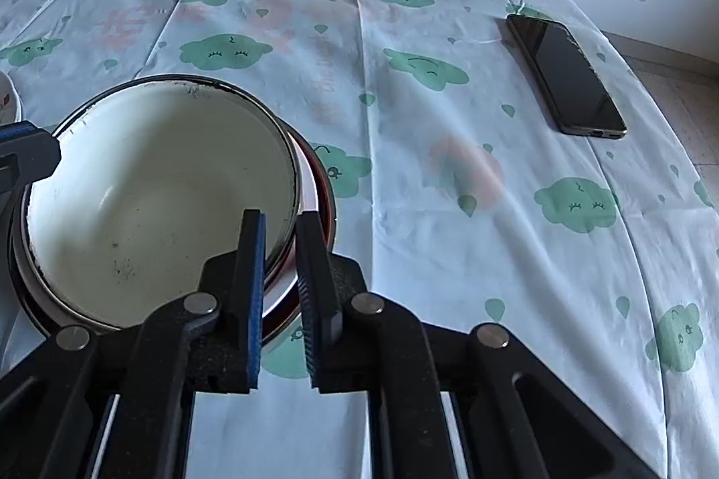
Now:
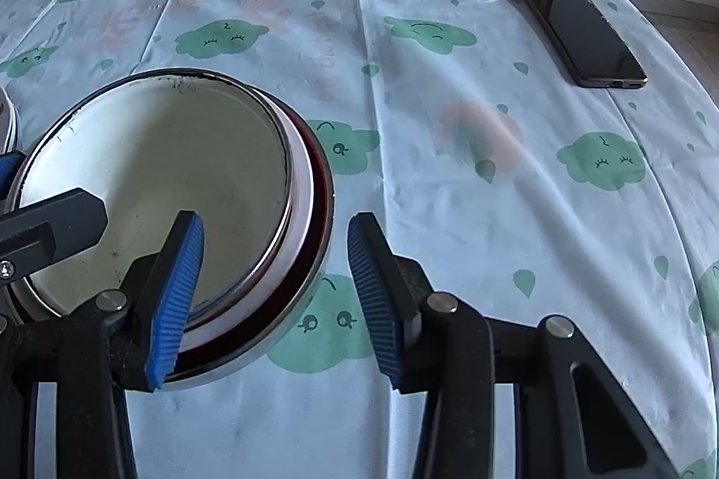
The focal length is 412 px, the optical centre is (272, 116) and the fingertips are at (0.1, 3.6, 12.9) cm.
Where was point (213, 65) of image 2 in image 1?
[221, 77]
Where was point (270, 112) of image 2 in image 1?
[280, 129]
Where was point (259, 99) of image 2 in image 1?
[269, 115]
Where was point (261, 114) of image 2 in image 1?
[271, 129]
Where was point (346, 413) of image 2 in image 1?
[328, 416]
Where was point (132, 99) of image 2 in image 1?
[146, 100]
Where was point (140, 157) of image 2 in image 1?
[144, 156]
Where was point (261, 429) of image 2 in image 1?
[248, 426]
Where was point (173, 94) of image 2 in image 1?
[187, 100]
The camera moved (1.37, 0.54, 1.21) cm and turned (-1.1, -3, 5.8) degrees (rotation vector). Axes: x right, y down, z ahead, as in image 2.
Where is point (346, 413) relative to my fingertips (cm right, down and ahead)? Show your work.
Match in image 1: (328, 416)
Lens distortion: too large to triangulate
Depth ≈ 12.4 cm
Right of the camera ≈ 2.8 cm
Down from the camera ≈ 11.2 cm
From the fingertips = (right, down, depth) - fingertips = (2.8, 11.2, 12.4) - (0.1, 3.6, 12.9) = (2.7, 7.6, -0.5) cm
Would closing now pinch that exact spot? no
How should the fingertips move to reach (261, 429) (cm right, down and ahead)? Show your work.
Match in image 1: (248, 426)
Lens distortion: too large to triangulate
Depth ≈ 12.3 cm
Right of the camera ≈ -0.4 cm
Down from the camera ≈ 11.9 cm
From the fingertips = (right, down, depth) - fingertips = (-0.4, 11.9, 12.3) - (0.1, 3.6, 12.9) = (-0.5, 8.3, -0.6) cm
Would closing now pinch that exact spot? no
